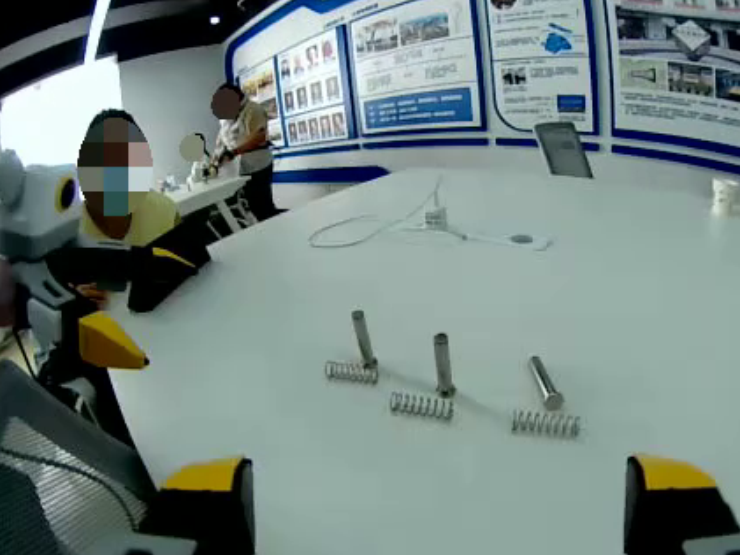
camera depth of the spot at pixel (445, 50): 221 centimetres
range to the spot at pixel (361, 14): 253 centimetres
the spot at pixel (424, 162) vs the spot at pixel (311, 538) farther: the spot at pixel (424, 162)
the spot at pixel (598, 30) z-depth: 145 centimetres
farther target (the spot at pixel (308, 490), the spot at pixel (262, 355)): the spot at pixel (262, 355)
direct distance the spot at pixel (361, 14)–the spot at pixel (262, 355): 312 centimetres
